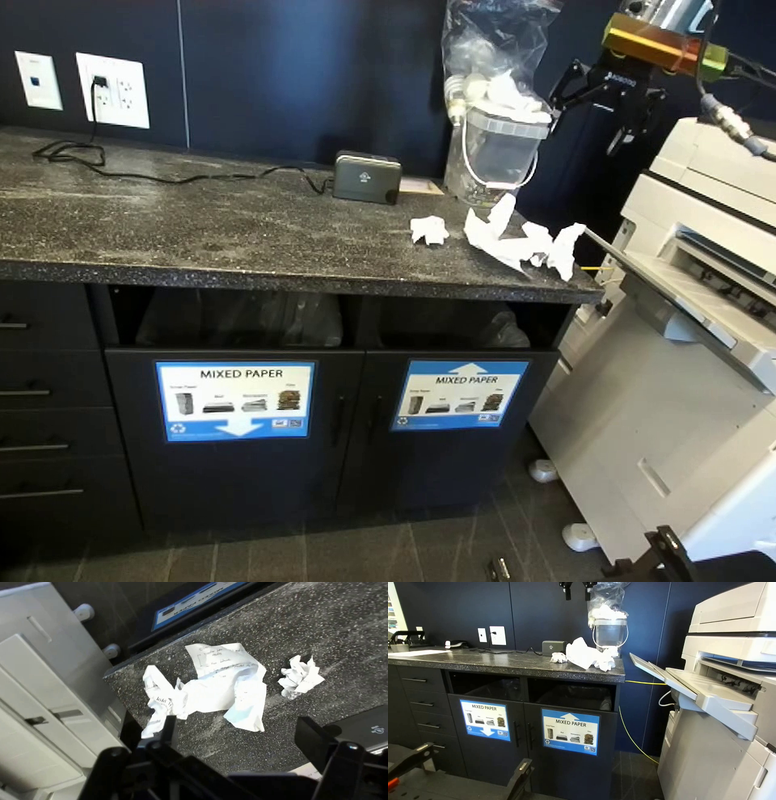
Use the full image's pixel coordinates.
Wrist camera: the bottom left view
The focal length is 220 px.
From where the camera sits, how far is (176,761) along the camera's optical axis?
0.094 meters

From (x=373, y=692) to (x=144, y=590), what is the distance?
1.057m

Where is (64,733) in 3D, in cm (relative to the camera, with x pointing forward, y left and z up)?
(74.8, 43.8, -13.9)

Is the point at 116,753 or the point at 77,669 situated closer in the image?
the point at 116,753

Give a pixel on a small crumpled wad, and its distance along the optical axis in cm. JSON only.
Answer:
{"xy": [300, 678], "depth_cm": 42.9}

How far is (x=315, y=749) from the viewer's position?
0.134 m

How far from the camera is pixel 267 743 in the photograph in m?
0.542

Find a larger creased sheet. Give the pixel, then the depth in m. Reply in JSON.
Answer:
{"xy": [212, 694], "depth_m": 0.401}

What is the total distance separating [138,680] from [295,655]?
0.299 metres

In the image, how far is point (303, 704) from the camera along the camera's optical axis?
488 millimetres

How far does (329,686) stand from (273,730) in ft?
0.497

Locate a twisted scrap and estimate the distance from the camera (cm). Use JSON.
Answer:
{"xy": [162, 698], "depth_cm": 37.4}

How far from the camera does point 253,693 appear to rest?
36.8 centimetres

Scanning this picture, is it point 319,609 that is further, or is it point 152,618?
point 152,618

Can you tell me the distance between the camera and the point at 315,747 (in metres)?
0.136

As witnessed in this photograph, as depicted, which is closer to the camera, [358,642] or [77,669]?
[358,642]

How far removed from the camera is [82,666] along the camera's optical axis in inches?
37.20

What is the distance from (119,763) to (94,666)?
3.450 feet

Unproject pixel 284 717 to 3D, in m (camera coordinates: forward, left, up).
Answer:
(0.502, -0.203, -0.056)

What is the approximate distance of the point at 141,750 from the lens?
0.116 m
